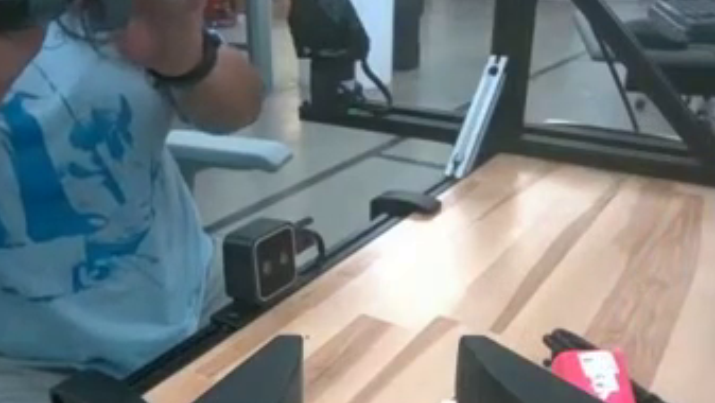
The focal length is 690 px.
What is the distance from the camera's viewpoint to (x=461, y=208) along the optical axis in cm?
64.4

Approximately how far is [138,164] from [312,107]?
1.322ft

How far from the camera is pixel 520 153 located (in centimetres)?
80.2

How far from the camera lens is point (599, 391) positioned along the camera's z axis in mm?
326

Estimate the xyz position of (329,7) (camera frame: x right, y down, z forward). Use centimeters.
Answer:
(-3.5, -23.3, 84.7)

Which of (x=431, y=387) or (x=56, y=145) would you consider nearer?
(x=431, y=387)

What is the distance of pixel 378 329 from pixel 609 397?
160mm

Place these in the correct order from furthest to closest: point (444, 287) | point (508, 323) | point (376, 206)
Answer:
point (376, 206), point (444, 287), point (508, 323)

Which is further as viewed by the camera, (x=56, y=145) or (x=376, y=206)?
(x=376, y=206)

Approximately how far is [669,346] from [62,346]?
44.9 cm

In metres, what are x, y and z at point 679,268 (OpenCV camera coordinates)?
(0.245, 0.052, 0.537)

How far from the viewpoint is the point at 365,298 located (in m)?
0.48

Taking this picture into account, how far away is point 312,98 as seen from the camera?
3.051ft

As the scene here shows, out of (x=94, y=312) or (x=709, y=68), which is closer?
(x=94, y=312)

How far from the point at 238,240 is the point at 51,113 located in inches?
7.52

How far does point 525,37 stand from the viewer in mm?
765

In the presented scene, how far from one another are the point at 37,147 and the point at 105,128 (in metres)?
0.05

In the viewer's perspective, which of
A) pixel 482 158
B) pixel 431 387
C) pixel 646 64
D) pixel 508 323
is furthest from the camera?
pixel 482 158

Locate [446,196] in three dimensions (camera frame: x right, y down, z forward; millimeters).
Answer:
(85, -4, 674)

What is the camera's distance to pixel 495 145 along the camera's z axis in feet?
2.60

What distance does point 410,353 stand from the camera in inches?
16.49

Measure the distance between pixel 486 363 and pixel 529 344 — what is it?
0.36 metres

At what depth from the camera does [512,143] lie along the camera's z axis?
80.0 cm
